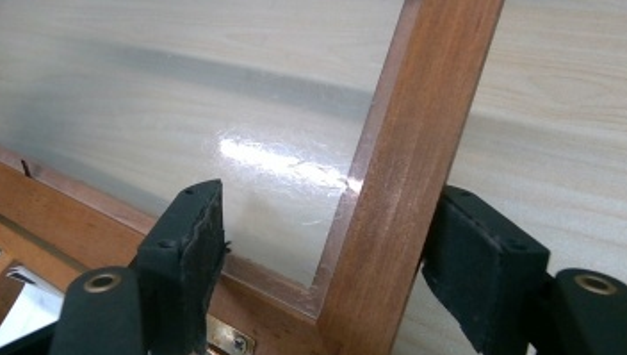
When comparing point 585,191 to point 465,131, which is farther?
point 465,131

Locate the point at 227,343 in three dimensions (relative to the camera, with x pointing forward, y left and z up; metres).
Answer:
(0.085, 0.020, -0.037)

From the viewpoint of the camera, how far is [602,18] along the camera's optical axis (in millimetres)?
192

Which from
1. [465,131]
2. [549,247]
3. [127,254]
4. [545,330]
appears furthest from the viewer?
[465,131]

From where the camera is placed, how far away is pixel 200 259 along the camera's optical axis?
0.077 m

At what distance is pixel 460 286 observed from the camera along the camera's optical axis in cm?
8.1

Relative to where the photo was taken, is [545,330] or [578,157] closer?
[545,330]

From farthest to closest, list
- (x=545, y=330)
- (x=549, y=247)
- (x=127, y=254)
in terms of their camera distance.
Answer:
(x=549, y=247)
(x=127, y=254)
(x=545, y=330)

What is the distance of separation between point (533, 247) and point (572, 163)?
113 mm

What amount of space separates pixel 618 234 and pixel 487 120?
6.5 centimetres

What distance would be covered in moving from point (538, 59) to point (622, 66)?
0.032 metres

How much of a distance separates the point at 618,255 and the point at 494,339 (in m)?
0.098

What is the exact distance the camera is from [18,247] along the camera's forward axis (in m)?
0.127

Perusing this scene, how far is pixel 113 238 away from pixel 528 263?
0.104m

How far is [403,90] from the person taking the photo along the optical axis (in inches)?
3.47

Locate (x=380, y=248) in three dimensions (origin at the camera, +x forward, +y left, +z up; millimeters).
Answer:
(82, -14, -15)

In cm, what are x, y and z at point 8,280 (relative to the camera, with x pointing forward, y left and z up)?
(12.6, 10.6, -3.6)

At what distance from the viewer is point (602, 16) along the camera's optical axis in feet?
0.630

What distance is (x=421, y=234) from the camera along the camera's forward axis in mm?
81

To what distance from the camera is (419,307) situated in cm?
14.4

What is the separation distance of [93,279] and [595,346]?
75 mm

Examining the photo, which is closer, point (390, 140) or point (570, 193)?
point (390, 140)

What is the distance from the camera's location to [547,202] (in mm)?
154
